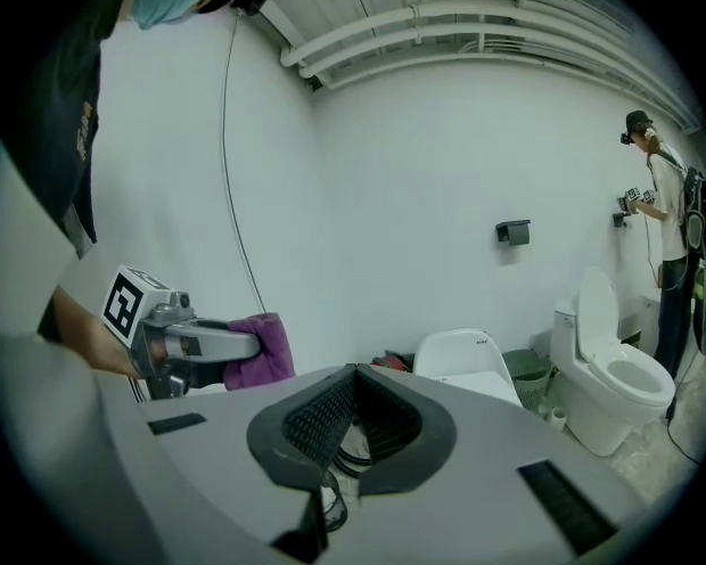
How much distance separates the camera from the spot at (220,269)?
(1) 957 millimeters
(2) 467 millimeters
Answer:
(2)
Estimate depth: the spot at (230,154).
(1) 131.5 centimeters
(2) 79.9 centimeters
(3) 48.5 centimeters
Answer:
(3)
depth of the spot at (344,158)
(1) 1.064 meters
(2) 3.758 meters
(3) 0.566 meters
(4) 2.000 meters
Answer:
(1)
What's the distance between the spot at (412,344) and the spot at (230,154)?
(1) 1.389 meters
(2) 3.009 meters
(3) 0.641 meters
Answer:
(1)
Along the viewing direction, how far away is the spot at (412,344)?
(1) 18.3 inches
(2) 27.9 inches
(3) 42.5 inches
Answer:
(3)
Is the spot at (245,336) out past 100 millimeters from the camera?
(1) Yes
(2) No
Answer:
(1)
